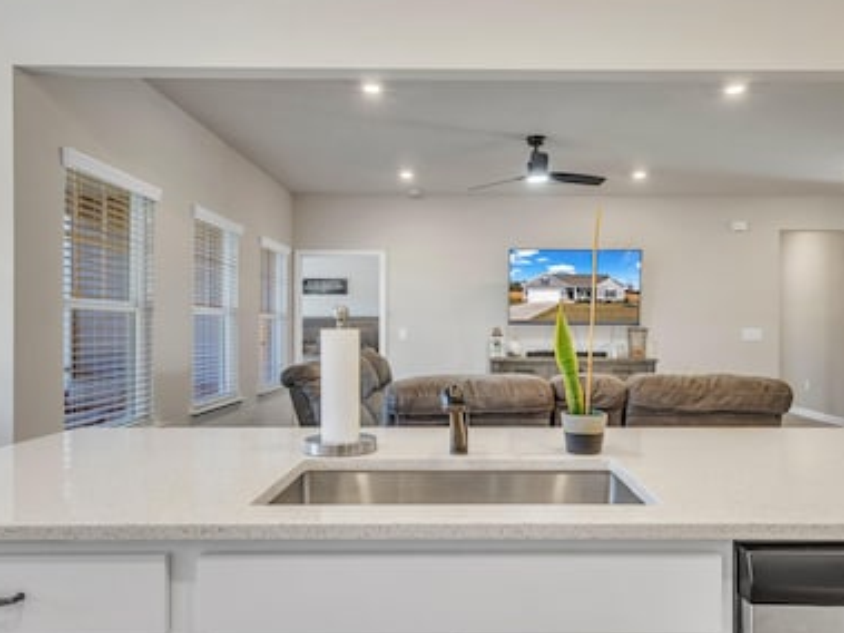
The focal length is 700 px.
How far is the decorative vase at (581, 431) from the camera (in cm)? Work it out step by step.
Opposite edges: (561, 425), (606, 425)
Real span ≈ 10.7 cm
Apparent span = 606 - 561 = 45 px
Distance from the camera = focal length * real span / apparent span = 700 * 10.7 / 45 = 166.4 cm
